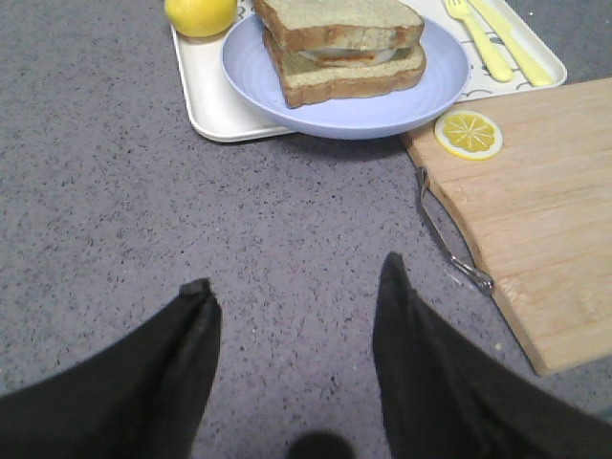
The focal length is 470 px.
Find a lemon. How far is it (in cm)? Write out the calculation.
Pixel: (466, 133)
Opposite edges: (435, 123), (501, 145)
Size in pixels = sqrt((501 - 435)^2 + (145 - 123)^2) = 70 px
Actual size ≈ 5.8 cm
Distance = focal length * actual size / size in pixels = 470 * 5.8 / 70 = 38.9 cm
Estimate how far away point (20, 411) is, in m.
0.063
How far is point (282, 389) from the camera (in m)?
0.289
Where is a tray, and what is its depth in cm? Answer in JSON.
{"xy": [220, 115], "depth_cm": 42.4}
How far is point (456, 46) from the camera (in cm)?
44.5
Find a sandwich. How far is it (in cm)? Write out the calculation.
Pixel: (332, 48)
Opposite edges: (269, 54), (424, 54)
Size in pixels = 424 - 269 = 155 px
Actual size ≈ 14.5 cm
Distance = focal length * actual size / size in pixels = 470 * 14.5 / 155 = 44.0 cm
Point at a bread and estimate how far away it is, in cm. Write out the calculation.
Pixel: (307, 83)
Opposite edges: (275, 68), (418, 81)
Size in pixels = sqrt((418 - 275)^2 + (81 - 68)^2) = 144 px
Actual size ≈ 13.0 cm
Distance = focal length * actual size / size in pixels = 470 * 13.0 / 144 = 42.4 cm
